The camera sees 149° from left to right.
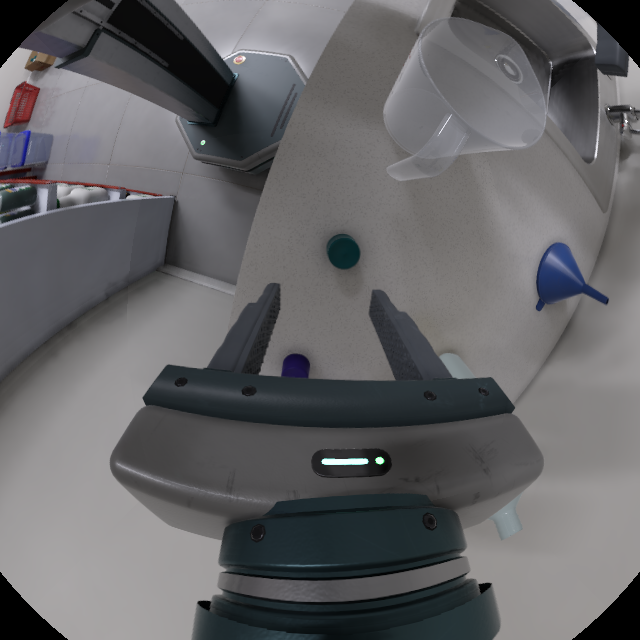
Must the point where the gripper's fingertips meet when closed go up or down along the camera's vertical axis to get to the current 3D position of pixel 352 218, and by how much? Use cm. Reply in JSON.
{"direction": "up", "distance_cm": 10.1}

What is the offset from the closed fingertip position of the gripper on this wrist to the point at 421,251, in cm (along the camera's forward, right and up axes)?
(7.7, 12.4, 6.9)

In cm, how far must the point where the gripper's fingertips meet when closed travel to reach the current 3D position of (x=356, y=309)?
12.1

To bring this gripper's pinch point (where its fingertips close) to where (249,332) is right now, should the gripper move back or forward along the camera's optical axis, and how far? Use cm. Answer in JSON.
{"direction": "back", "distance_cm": 8.4}

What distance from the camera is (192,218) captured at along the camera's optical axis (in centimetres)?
108.1

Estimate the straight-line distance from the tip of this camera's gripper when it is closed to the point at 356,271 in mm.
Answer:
107

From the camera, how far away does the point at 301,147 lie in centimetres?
23.0

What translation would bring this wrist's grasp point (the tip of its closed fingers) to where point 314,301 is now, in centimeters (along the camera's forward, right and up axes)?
(10.8, -1.2, 0.6)

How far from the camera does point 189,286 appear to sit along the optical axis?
1.092 metres

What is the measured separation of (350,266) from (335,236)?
0.041m

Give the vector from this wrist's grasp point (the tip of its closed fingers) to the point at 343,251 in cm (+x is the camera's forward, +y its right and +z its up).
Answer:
(4.8, 2.0, 5.6)

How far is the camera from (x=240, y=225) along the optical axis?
1.111 m

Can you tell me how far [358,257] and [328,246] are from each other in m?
0.035

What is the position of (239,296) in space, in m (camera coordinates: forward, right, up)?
(0.312, -0.106, 0.031)

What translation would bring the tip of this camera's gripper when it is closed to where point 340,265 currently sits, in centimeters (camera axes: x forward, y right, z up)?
(5.5, 1.7, 4.2)

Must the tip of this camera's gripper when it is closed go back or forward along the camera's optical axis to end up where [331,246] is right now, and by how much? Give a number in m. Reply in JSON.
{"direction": "forward", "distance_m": 0.045}

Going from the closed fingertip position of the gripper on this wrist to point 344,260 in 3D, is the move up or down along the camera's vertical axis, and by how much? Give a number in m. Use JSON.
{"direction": "up", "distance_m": 0.047}

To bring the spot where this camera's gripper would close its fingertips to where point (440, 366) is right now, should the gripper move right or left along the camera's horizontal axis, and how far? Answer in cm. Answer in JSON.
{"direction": "right", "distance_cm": 5.3}

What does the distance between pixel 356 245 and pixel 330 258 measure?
0.103 ft

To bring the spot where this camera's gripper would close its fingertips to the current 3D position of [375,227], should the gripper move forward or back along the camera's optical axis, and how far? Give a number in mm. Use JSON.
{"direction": "forward", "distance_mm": 65}
